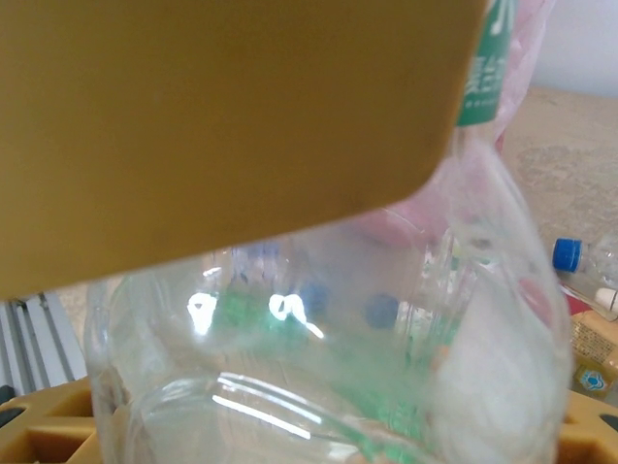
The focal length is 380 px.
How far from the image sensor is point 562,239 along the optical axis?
361mm

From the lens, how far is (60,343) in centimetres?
52.5

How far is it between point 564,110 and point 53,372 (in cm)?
76.4

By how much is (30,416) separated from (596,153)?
22.07 inches

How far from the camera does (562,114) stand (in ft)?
1.675

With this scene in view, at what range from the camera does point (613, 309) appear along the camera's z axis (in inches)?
11.92

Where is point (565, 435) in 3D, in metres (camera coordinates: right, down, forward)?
(0.038, 0.030, 0.057)

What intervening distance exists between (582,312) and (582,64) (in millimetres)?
407

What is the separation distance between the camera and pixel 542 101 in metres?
0.538

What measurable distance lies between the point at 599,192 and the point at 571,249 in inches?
4.64

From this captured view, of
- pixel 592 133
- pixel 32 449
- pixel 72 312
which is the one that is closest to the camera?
pixel 32 449

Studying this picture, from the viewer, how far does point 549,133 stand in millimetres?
495

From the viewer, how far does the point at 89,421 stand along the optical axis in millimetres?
60

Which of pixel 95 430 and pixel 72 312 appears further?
pixel 72 312

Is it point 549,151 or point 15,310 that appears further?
point 15,310

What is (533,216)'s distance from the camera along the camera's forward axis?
41.9 cm

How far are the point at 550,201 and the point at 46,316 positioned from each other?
2.299 ft

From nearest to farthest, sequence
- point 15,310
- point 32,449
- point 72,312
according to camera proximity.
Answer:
point 32,449 < point 72,312 < point 15,310

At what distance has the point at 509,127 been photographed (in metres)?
0.524

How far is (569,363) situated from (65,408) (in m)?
0.328

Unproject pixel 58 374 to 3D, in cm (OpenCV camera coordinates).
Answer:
(-32.4, 18.4, 48.9)

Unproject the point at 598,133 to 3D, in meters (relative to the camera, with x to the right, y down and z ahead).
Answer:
(0.358, -0.122, 0.471)

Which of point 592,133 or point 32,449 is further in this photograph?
point 592,133
